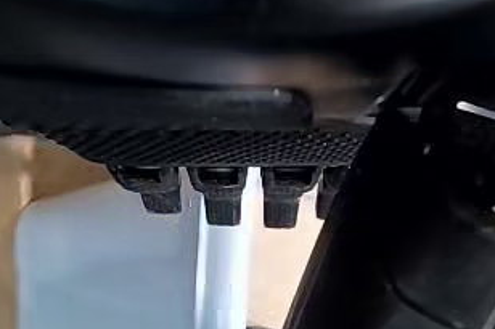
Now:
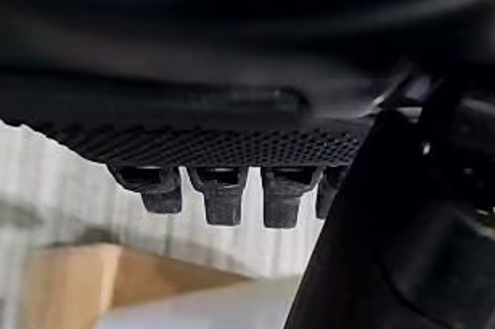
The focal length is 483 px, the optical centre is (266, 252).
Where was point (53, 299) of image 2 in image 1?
out of view
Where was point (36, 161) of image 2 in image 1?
out of view
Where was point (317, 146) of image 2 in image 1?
on the gripper
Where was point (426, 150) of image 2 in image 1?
on the gripper
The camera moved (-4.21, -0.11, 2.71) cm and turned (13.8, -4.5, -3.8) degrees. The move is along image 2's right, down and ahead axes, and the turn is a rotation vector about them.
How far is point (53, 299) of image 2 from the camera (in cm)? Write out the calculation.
Match in image 1: out of view, so can't triangulate
Depth ≈ 54.4 cm
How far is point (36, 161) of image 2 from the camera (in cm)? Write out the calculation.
Match in image 1: out of view, so can't triangulate
Depth ≈ 55.9 cm
